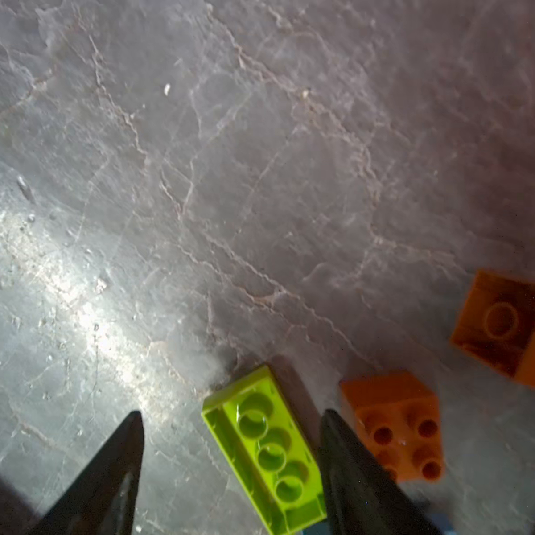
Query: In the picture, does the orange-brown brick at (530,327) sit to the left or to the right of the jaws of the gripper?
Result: right
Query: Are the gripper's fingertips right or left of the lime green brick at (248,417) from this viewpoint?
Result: left
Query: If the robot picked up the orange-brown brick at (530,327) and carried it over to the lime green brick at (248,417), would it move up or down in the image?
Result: down
